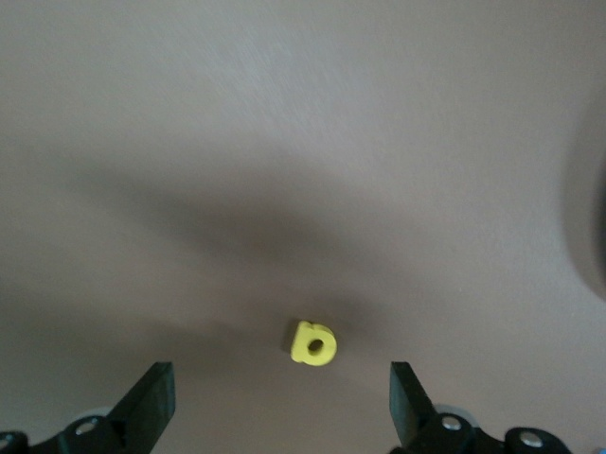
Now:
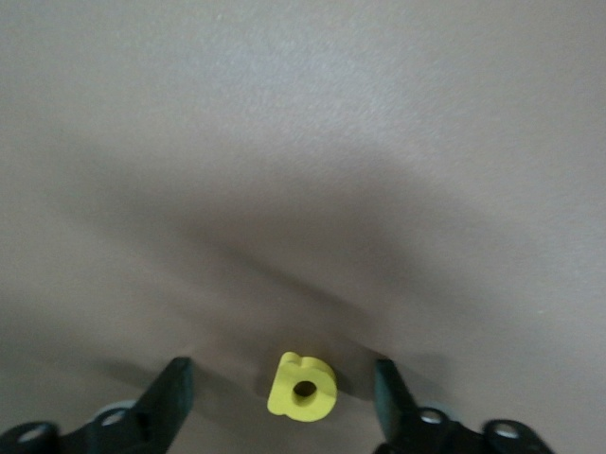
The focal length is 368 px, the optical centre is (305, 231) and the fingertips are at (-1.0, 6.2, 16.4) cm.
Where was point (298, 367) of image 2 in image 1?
[310, 330]
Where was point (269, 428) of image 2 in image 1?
[292, 370]
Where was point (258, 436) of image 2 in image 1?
[284, 377]
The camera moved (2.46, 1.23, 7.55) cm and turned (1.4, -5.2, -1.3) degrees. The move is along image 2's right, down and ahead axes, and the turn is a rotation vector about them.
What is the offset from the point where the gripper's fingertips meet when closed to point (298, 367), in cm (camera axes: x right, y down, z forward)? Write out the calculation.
Match in image 1: (310, 330)
Lens distortion: small
Corrected for the turn = (310, 330) rotated by (-1.4, 5.2, 1.3) degrees = (341, 341)
Shift in x = 341 − 298 = 43 px
Pixels from centre = 341 − 305 = 36 px
Depth = (focal length × move right − pixels from centre × move ahead) ÷ shift = (368 × 2.46 − 36 × 7.55) ÷ 43 = (905.28 − 271.8) ÷ 43 = 633.48 ÷ 43 = 14.7 cm
Right of the camera = (x − centre x) × depth ÷ focal length = (298 − 305) × 14.7 ÷ 368 = -0.3 cm
Down from the camera = (y − centre y) × depth ÷ focal length = (367 − 231) × 14.7 ÷ 368 = 5.4 cm
From the fingertips = (right, down, depth) − fingertips = (-0.3, 5.4, 14.7) − (-1.0, 6.2, 16.4) = (0.7, -0.8, -1.7) cm
Would closing now pinch that exact spot? yes
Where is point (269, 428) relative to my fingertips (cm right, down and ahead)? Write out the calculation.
Match in image 1: (292, 370)
Lens distortion: small
Corrected for the turn = (292, 370) rotated by (-1.4, 5.2, 1.3) degrees = (322, 380)
Shift in x = 322 − 269 = 53 px
Pixels from centre = 322 − 305 = 17 px
Depth = (focal length × move right − pixels from centre × move ahead) ÷ shift = (368 × 2.46 − 17 × 7.55) ÷ 53 = (905.28 − 128.35) ÷ 53 = 776.93 ÷ 53 = 14.7 cm
Right of the camera = (x − centre x) × depth ÷ focal length = (269 − 305) × 14.7 ÷ 368 = -1.4 cm
Down from the camera = (y − centre y) × depth ÷ focal length = (428 − 231) × 14.7 ÷ 368 = 7.9 cm
From the fingertips = (right, down, depth) − fingertips = (-1.4, 7.9, 14.7) − (-1.0, 6.2, 16.4) = (-0.4, 1.7, -1.7) cm
Would closing now pinch that exact spot? maybe
